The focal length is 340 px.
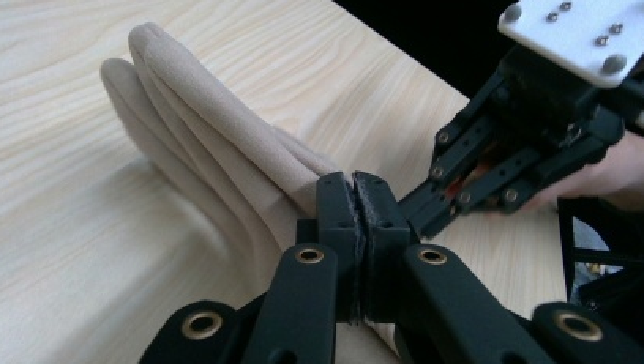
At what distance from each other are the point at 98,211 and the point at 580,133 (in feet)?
0.762

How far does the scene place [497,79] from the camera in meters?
0.196

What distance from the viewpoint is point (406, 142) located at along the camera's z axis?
0.950 ft

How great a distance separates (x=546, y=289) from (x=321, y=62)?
258 millimetres

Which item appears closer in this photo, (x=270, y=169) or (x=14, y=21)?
(x=270, y=169)

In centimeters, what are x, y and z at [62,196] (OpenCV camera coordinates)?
(-11.4, 0.6, 14.7)

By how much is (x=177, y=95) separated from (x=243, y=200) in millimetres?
48

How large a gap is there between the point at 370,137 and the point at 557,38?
145mm

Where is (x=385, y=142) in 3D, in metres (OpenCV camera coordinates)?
(0.051, -0.032, 0.277)

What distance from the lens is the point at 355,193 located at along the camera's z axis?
0.335 ft

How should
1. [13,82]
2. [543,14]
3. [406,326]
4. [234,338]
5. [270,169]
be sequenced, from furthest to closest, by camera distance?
1. [13,82]
2. [543,14]
3. [270,169]
4. [406,326]
5. [234,338]

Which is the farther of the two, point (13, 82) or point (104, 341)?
point (13, 82)

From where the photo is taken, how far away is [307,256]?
74mm

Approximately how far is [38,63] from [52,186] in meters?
0.081

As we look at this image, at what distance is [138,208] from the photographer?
0.521 ft

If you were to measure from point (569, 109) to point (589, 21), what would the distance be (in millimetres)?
37

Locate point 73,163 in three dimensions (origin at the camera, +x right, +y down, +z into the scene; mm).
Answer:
(-117, -9, 158)

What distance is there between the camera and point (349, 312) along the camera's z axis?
81mm

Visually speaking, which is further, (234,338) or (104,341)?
(104,341)

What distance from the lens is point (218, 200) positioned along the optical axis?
16.8 centimetres

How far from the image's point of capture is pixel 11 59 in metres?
0.175

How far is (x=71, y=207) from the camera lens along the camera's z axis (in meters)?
0.146

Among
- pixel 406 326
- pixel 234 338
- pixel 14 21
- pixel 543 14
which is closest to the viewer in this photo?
pixel 234 338
